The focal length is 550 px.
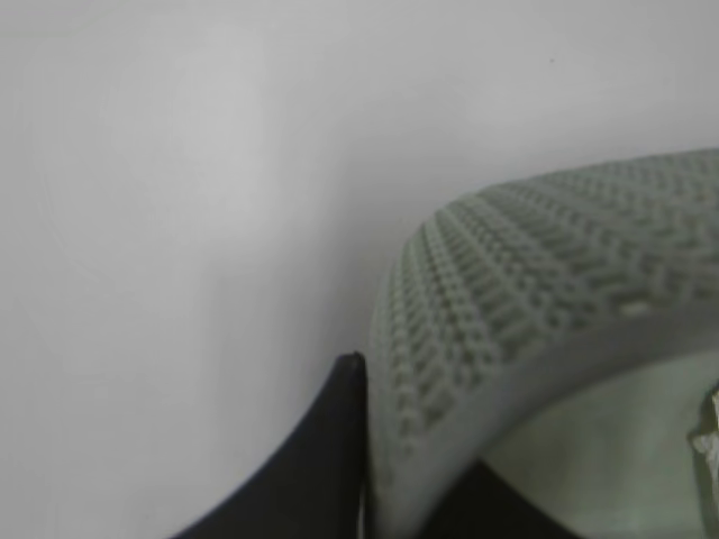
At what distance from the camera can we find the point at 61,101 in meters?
0.219

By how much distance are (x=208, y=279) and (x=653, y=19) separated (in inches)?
8.11

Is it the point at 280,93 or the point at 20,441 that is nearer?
the point at 280,93

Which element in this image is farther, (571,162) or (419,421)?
(571,162)

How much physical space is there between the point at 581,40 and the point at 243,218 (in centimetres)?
15.2

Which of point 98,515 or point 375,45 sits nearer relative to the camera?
point 375,45

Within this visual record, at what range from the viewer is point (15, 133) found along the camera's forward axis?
221 mm

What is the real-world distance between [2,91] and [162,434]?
155 mm

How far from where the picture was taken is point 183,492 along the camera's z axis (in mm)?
251

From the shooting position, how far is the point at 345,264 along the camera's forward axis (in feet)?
0.765

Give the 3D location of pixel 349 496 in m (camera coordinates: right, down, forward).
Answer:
(-0.002, 0.030, 0.069)

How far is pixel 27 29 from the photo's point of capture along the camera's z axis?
0.214 metres

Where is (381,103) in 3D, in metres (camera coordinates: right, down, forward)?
(0.007, -0.060, 0.222)

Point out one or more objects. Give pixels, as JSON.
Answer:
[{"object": "perforated wall", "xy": [504, 292]}]

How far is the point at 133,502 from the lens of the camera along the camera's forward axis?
0.823ft

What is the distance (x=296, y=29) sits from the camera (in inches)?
8.52

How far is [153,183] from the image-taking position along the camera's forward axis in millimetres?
225

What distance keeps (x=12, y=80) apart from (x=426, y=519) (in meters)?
0.232
